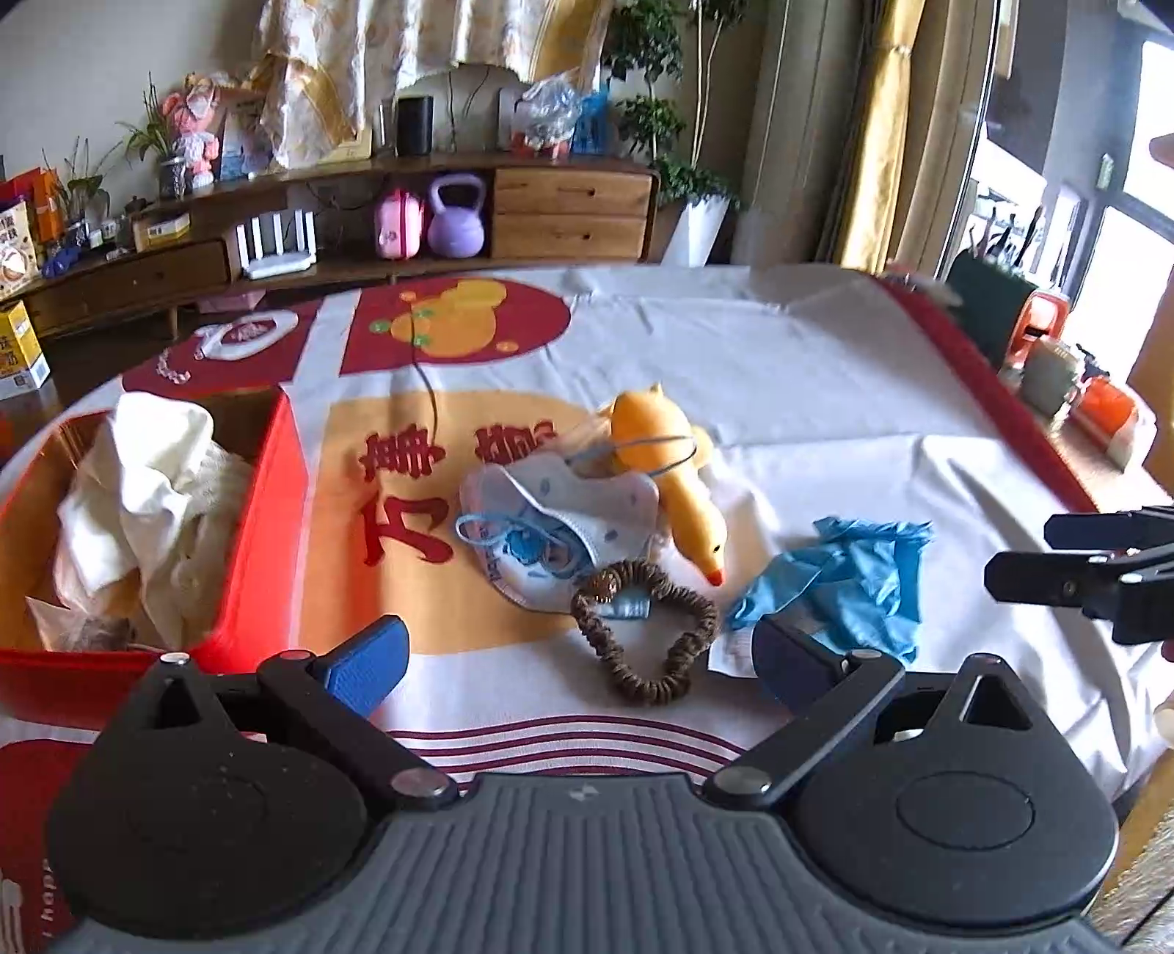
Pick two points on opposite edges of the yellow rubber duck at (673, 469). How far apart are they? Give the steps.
Physical size ≈ 9.3 cm
Opposite edges: (615, 397), (726, 535)
Size in pixels = √((726 − 615)² + (535 − 397)²) = 177 px
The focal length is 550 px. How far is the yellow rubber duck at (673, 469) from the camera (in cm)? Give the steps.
Depth = focal length × physical size ÷ size in pixels = 550 × 9.3 ÷ 177 = 28.9 cm
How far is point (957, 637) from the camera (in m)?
0.256
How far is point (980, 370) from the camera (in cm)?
48.0
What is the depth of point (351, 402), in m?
0.374
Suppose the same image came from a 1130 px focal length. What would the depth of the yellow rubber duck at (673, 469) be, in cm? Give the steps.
Depth = focal length × physical size ÷ size in pixels = 1130 × 9.3 ÷ 177 = 59.4 cm
